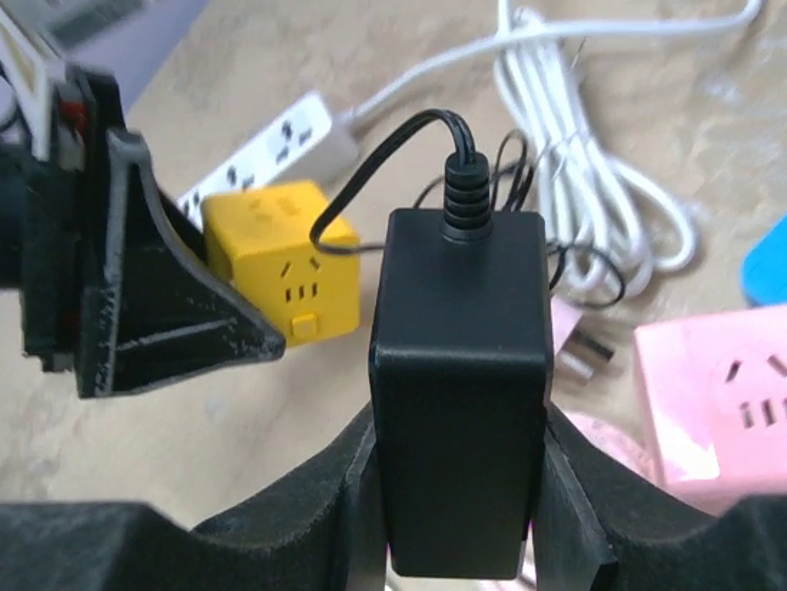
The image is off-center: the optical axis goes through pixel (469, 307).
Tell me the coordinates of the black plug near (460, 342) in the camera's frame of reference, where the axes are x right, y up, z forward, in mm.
(-2, -6, 100)
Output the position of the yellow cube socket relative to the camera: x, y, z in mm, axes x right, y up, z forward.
(-77, 11, 283)
